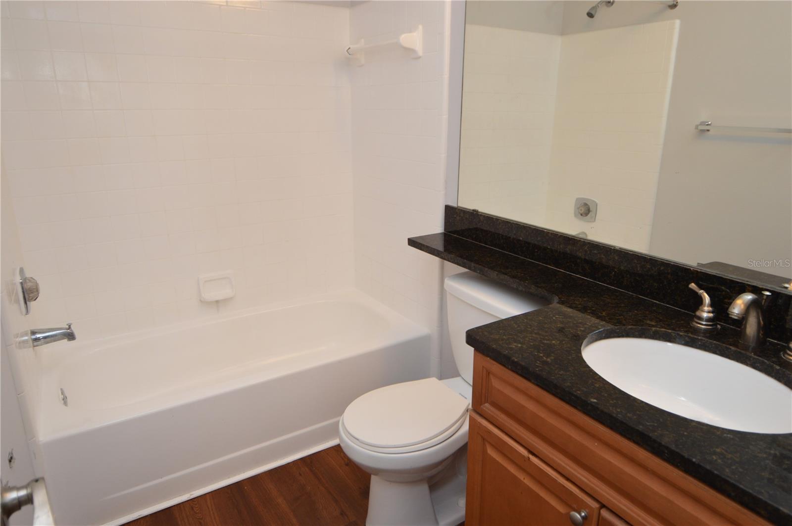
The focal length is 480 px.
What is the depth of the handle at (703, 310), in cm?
115.4
